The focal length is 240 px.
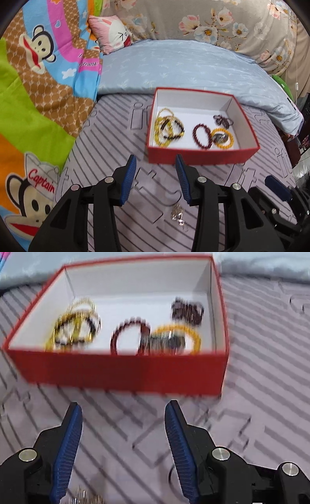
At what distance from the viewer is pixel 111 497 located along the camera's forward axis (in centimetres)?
18.9

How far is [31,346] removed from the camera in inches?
10.65

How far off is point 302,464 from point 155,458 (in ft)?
0.454

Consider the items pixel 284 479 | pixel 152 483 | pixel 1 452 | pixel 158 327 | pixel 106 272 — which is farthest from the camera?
pixel 106 272

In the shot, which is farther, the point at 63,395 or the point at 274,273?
the point at 274,273

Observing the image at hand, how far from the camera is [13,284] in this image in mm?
412

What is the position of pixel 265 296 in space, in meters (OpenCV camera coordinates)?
(0.169, -0.115, 0.321)

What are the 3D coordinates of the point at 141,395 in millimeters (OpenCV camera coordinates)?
(-14, 18, 247)

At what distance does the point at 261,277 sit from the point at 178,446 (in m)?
0.364

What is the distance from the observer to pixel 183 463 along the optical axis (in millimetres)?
85

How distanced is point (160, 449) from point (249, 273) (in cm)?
30.6

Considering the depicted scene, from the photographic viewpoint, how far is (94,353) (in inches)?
7.89

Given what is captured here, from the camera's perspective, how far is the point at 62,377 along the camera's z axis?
243 mm

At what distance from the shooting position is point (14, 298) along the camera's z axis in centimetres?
40.1

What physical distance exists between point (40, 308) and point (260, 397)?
11.28 inches

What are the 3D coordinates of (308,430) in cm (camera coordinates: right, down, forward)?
(15.3, 5.5, 19.9)

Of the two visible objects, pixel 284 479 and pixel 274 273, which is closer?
pixel 284 479

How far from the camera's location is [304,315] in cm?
29.1

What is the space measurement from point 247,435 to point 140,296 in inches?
9.88

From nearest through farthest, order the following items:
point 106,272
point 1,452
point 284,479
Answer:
1. point 284,479
2. point 1,452
3. point 106,272

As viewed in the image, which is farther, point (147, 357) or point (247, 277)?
point (247, 277)

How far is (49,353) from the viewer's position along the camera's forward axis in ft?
0.688

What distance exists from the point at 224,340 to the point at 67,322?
23.1cm
